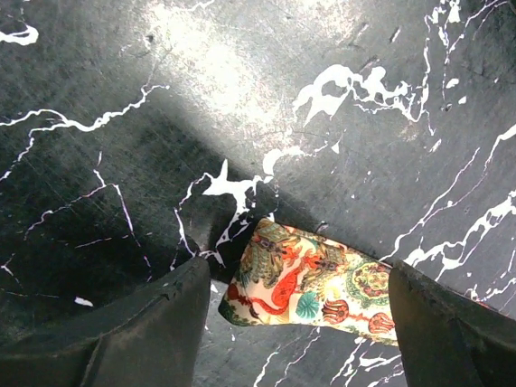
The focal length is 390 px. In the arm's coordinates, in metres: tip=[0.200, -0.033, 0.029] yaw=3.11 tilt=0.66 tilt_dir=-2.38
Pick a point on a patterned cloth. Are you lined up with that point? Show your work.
Patterned cloth: at (309, 282)
Spot straight below the gripper: (297, 267)
Error right in the image ≈ 0.006 m
Error up in the image ≈ -0.009 m
Image right, in the arm's axes = (cos(yaw), sin(yaw)) = (cos(3.11), sin(3.11)) = (-1.000, 0.032)
Image up, in the arm's axes = (-sin(yaw), cos(yaw)) = (-0.032, -1.000)
Move = error right * image right + error up * image up = 0.006 * (-1.000, 0.032) + (-0.009) * (-0.032, -1.000) = (-0.006, 0.009) m
Target = tip + move = (0.200, -0.033) + (-0.006, 0.009) = (0.194, -0.024) m
Distance to move = sqrt((-0.006)^2 + 0.009^2) = 0.011 m
Lined up (within 0.02 m)? 0.011 < 0.02, so yes
